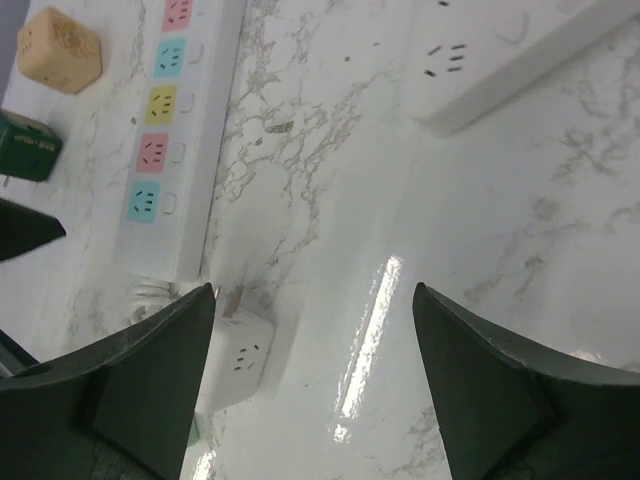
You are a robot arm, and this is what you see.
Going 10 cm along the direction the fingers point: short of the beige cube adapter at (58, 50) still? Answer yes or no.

yes

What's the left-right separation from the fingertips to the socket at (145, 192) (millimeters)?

142 mm to the left

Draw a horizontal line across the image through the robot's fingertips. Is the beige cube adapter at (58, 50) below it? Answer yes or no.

no

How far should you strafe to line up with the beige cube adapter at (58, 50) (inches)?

10.0 in to the left

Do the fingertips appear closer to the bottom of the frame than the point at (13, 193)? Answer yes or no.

yes

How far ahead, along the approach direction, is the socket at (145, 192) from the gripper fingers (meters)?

0.162 m

